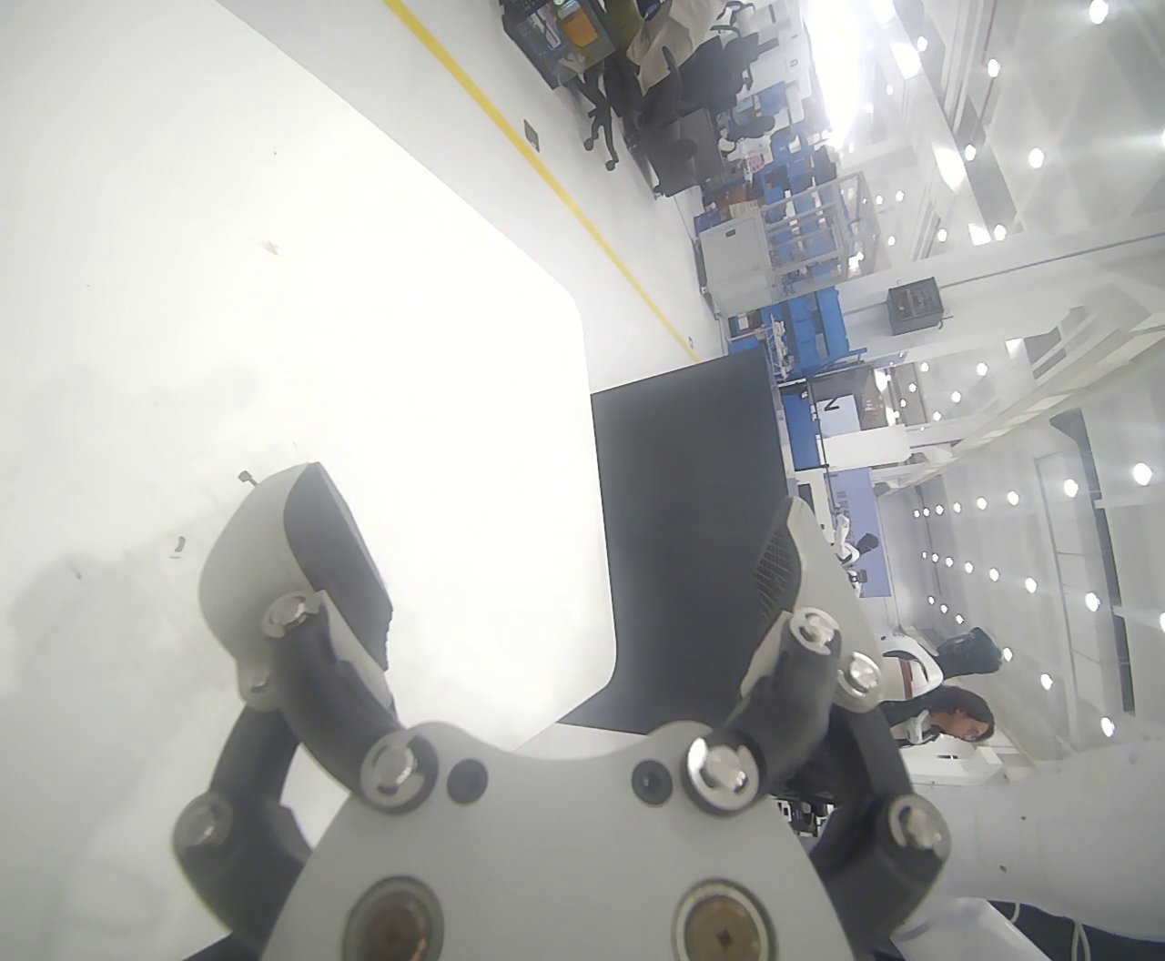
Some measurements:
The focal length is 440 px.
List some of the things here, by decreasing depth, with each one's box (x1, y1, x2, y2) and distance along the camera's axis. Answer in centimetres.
metal frame cart: [698, 173, 878, 317]; 475.1 cm
black office chair: [575, 48, 684, 170]; 290.9 cm
black crate: [501, 0, 551, 22]; 205.3 cm
black panel: [563, 351, 787, 733]; 85.9 cm

